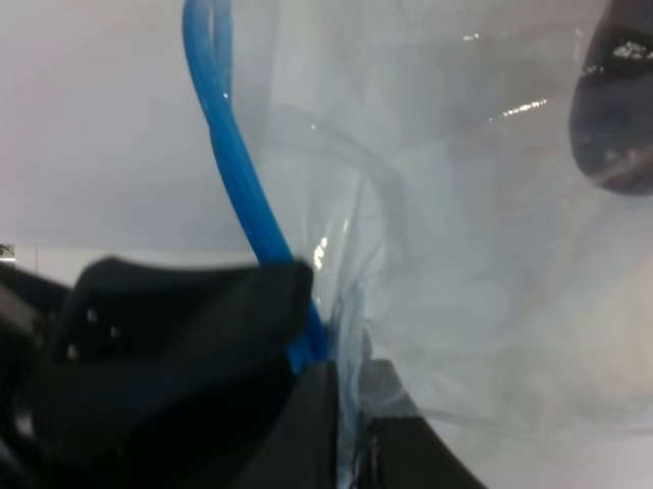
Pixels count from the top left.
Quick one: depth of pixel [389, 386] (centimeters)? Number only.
10.6
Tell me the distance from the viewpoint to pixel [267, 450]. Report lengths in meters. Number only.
0.084
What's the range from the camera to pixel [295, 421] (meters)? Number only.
0.091
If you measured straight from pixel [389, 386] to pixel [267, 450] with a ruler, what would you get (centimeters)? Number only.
2.9
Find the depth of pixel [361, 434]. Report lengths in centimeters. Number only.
10.0
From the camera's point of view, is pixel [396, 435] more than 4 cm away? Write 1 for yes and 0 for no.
1
